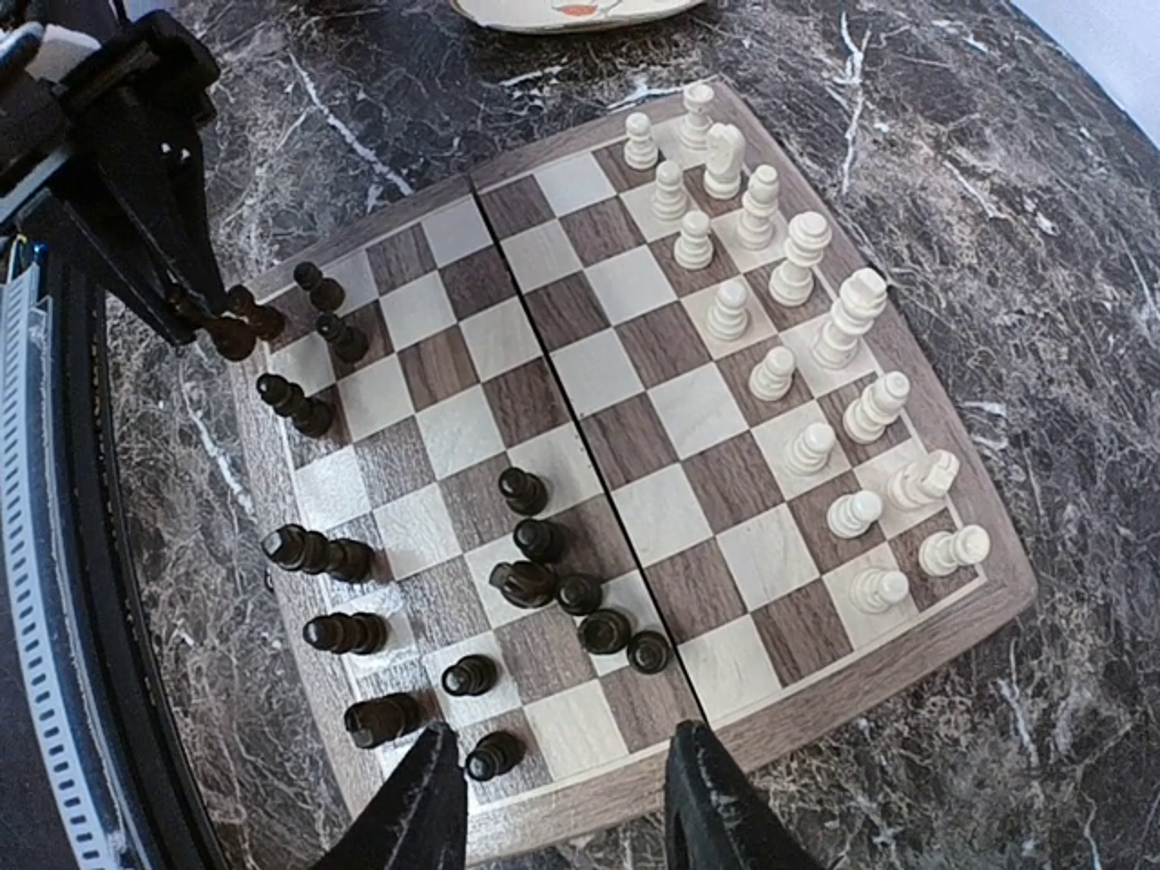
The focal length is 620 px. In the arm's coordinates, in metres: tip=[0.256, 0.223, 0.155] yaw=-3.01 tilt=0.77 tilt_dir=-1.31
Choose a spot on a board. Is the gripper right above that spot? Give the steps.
Board: at (530, 312)
Where the gripper would land: (607, 687)
Offset right in the image ≈ -0.029 m
Offset up in the image ≈ 0.148 m
Image right, in the arm's axes = (cos(yaw), sin(yaw)) = (cos(-3.01), sin(-3.01)) = (-0.991, -0.131)
Image up, in the arm's axes = (-sin(yaw), cos(yaw)) = (0.131, -0.991)
Move = offset right × image right + offset up × image up = -0.029 × (-0.991, -0.131) + 0.148 × (0.131, -0.991) = (0.048, -0.143) m
New position = tip + move = (0.256, 0.223) + (0.048, -0.143) = (0.304, 0.080) m
Length of the move = √(0.048² + (-0.143)²) = 0.151 m
Lined up (within 0.02 m)? 0.151 ≥ 0.02, so no
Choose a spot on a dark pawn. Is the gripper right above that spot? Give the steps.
Dark pawn: at (526, 493)
Where the gripper would land: (607, 687)
Offset right in the image ≈ -0.025 m
Offset up in the image ≈ 0.068 m
Image right, in the arm's axes = (cos(yaw), sin(yaw)) = (cos(-3.01), sin(-3.01)) = (-0.991, -0.131)
Image up, in the arm's axes = (-sin(yaw), cos(yaw)) = (0.131, -0.991)
Move = offset right × image right + offset up × image up = -0.025 × (-0.991, -0.131) + 0.068 × (0.131, -0.991) = (0.034, -0.064) m
New position = tip + move = (0.256, 0.223) + (0.034, -0.064) = (0.290, 0.159) m
Length of the move = √(0.034² + (-0.064)²) = 0.072 m
Lined up (within 0.02 m)? 0.072 ≥ 0.02, so no
